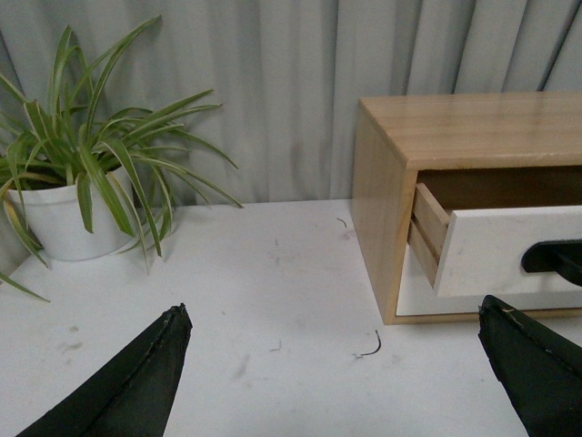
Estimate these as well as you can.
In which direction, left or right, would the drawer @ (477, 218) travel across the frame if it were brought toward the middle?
left
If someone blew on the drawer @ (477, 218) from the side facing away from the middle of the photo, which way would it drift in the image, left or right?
left
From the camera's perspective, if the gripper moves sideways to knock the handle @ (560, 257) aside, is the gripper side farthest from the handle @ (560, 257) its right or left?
left
